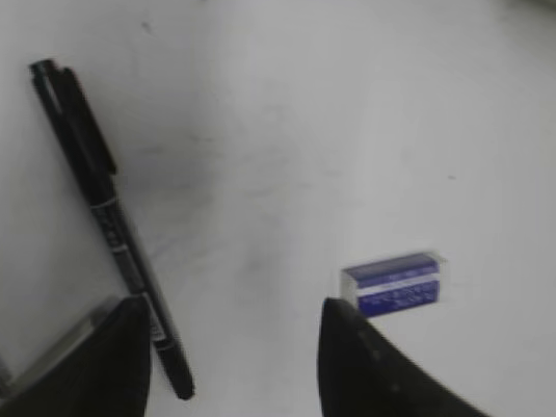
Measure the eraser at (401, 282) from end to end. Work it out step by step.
True size ≈ 4.8 cm
Edges: (342, 296), (441, 274)
Apparent size = √((441 − 342)² + (296 − 274)²) = 101 px
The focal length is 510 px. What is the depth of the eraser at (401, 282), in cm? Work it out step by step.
Distance from the camera = focal length × true size ÷ apparent size = 510 × 4.8 ÷ 101 = 24.2 cm
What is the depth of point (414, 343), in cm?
25.1
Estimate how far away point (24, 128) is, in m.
0.170
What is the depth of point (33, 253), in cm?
18.1
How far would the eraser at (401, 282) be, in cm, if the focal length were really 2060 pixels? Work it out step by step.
Distance from the camera = focal length × true size ÷ apparent size = 2060 × 4.8 ÷ 101 = 97.9 cm
